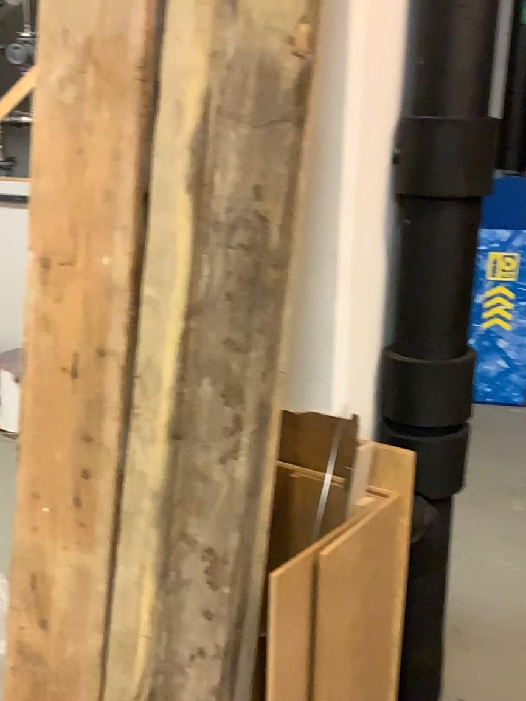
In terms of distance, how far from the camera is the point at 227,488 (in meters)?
1.68

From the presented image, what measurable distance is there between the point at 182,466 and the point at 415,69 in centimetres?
89

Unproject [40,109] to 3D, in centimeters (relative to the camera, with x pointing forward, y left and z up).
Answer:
(185, 42, 45)

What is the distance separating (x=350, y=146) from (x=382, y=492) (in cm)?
70

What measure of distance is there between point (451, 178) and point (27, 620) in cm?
123

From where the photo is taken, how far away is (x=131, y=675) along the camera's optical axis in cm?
180

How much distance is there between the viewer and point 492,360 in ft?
15.4

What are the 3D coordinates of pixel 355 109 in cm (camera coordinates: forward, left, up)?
(193, -18, 47)

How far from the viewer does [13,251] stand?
4.58 m

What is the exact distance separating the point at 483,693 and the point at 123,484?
4.09 feet

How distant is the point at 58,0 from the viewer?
178cm

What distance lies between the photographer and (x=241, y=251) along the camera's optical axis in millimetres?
1602

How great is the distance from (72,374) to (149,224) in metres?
0.34

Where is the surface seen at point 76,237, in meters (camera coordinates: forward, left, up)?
(1.81, 0.34, 0.21)

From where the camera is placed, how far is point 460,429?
210 centimetres

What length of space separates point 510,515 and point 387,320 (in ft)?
5.67

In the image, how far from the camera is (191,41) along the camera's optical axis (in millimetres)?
1632

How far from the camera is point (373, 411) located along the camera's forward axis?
2.03 metres
